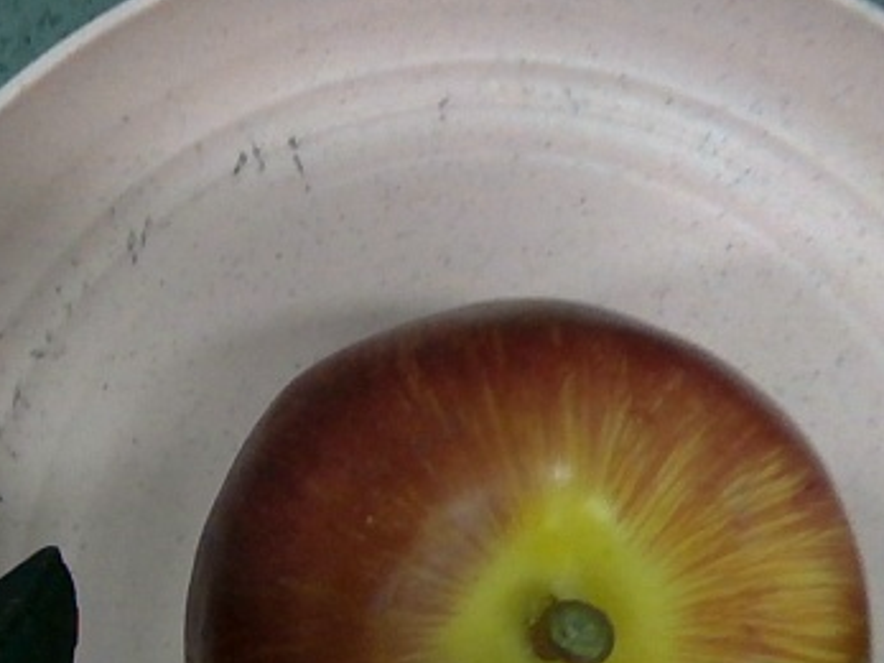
how far is the plate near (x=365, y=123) off the gripper line vertically in the hand cam
[mm] A rough figure will do. Jog 23 mm up.
In this picture, how far from the camera is the plate (mm)? A rough figure will do. 171 mm or so.
The gripper tips — how far from the apple (mm)? A rough figure will do. About 9 mm.
How much lateral travel brings the tool tip in line with the plate (mm)? A rough figure will do. Looks like 15 mm to the left.
